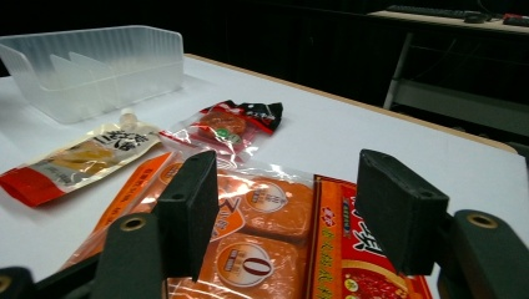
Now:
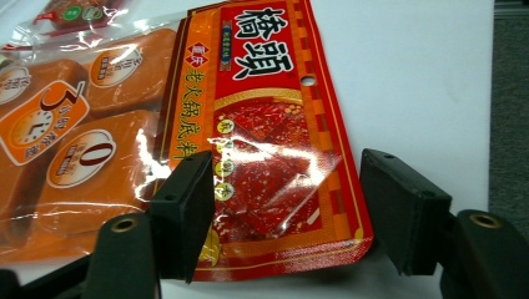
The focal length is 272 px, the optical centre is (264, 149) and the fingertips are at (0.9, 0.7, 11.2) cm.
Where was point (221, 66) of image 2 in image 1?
[344, 233]
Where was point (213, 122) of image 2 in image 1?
[341, 277]
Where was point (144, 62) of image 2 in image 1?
[289, 205]
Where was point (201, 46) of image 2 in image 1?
[330, 210]
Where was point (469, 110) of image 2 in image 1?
out of view
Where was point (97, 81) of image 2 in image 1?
[251, 203]
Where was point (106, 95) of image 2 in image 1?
[259, 218]
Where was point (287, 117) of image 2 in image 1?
[397, 298]
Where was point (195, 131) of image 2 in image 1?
[329, 279]
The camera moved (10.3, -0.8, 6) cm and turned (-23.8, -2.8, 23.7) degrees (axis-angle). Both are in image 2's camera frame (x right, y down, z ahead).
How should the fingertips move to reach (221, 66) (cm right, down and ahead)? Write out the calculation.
Match in image 1: (344, 233)
Lens distortion: small
With the camera's turn undone = (344, 233) rotated by (23.8, 2.8, -23.7) degrees = (361, 79)
Disparity in x = 361 - 221 = 140 px
Pixels from centre = 361 - 264 = 97 px
Depth = (focal length * move right - pixels from centre * move ahead) / disparity = (272 * 10.3 - 97 * 6) / 140 = (2801.6 - 582) / 140 = 2219.6 / 140 = 15.9 cm
Right of the camera = (x - centre x) * depth / focal length = (221 - 264) * 15.9 / 272 = -2.5 cm
Down from the camera = (y - centre y) * depth / focal length = (66 - 149) * 15.9 / 272 = -4.9 cm
From the fingertips = (right, down, depth) - fingertips = (-2.5, -4.9, 15.9) - (0.9, 0.7, 11.2) = (-3.4, -5.6, 4.7) cm
Between the fingers? no
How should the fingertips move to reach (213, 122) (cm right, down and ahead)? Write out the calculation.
Match in image 1: (341, 277)
Lens distortion: small
With the camera's turn undone = (341, 277) rotated by (23.8, 2.8, -23.7) degrees = (369, 119)
Disparity in x = 369 - 213 = 156 px
Pixels from centre = 369 - 264 = 105 px
Depth = (focal length * move right - pixels from centre * move ahead) / disparity = (272 * 10.3 - 105 * 6) / 156 = (2801.6 - 630) / 156 = 2171.6 / 156 = 13.9 cm
Right of the camera = (x - centre x) * depth / focal length = (213 - 264) * 13.9 / 272 = -2.6 cm
Down from the camera = (y - centre y) * depth / focal length = (122 - 149) * 13.9 / 272 = -1.4 cm
From the fingertips = (right, down, depth) - fingertips = (-2.6, -1.4, 13.9) - (0.9, 0.7, 11.2) = (-3.5, -2.1, 2.7) cm
Between the fingers? no
